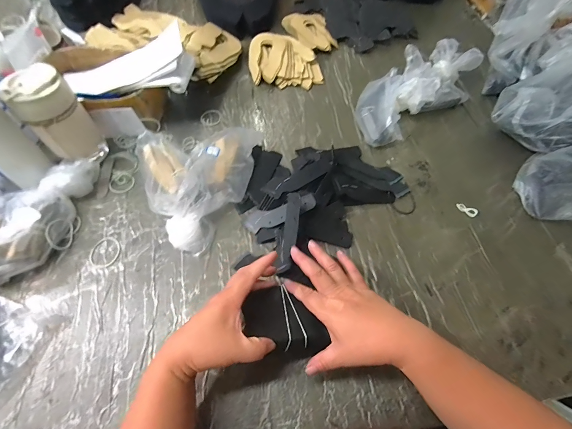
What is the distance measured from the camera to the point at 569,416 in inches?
17.89

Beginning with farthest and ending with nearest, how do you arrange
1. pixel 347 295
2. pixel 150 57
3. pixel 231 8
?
pixel 231 8
pixel 150 57
pixel 347 295

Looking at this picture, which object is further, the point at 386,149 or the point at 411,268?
the point at 386,149

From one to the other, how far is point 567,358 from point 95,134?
31.17 inches

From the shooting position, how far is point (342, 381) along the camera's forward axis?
381 mm

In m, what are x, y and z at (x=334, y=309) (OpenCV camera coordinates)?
(0.055, 0.109, 0.339)

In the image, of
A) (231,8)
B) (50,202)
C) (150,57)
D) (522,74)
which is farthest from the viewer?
(231,8)

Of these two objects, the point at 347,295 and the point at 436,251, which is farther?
the point at 436,251

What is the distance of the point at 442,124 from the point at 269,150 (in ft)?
1.17

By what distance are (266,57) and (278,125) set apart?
0.607ft

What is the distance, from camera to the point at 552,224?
49.8 cm

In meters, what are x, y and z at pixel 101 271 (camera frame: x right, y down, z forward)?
(-0.276, 0.085, 0.445)

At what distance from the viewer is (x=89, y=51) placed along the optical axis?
21.73 inches

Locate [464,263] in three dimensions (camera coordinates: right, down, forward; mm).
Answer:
(278, 77, 462)

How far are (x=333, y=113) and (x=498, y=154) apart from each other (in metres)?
0.33

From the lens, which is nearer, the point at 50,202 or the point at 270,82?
the point at 50,202

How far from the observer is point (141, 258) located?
0.46 metres

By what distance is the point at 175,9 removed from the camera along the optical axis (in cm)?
77.7

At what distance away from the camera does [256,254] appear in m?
0.47

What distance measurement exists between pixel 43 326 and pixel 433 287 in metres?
0.55

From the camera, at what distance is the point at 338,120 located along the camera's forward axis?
61.3 cm

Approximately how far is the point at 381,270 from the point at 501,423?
8.54 inches

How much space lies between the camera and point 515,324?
1.373 ft
